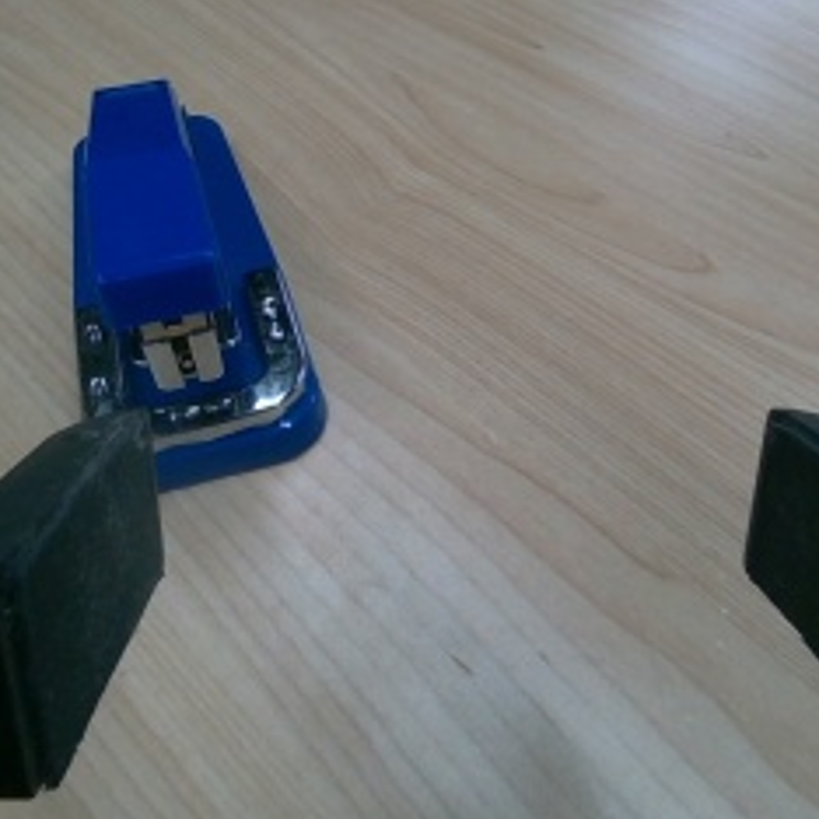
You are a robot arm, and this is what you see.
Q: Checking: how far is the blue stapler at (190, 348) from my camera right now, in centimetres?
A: 16.2 centimetres
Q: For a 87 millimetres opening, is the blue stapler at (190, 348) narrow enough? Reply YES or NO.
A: YES
